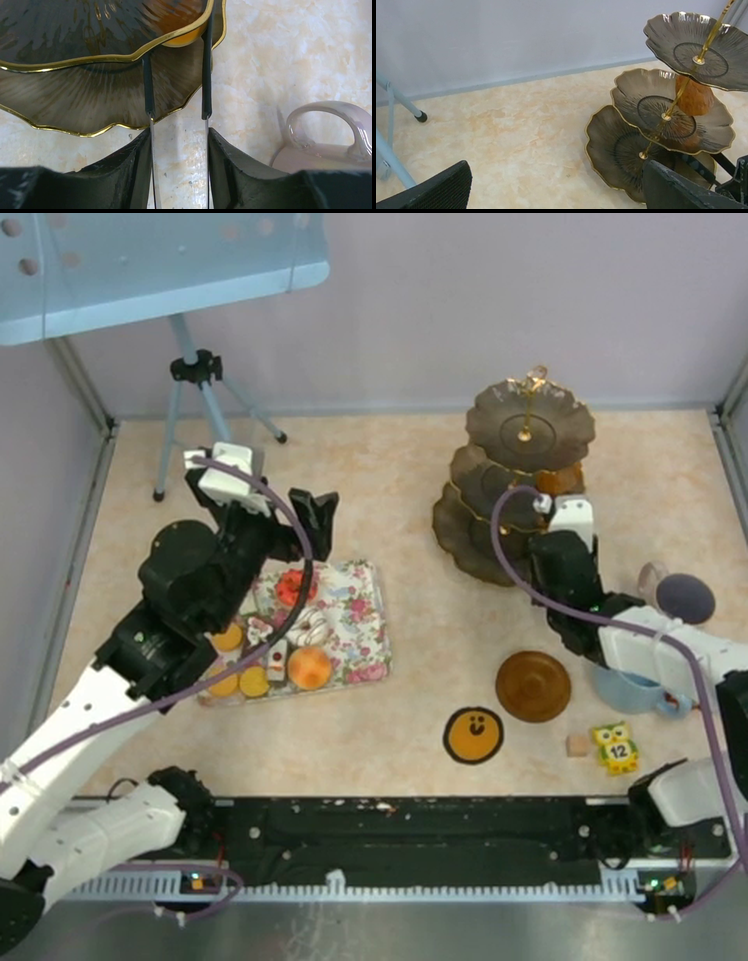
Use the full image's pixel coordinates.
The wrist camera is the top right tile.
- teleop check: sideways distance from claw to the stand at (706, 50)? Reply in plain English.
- Looks like 211mm right.
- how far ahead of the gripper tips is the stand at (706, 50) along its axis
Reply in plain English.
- The stand at (706, 50): 271mm.
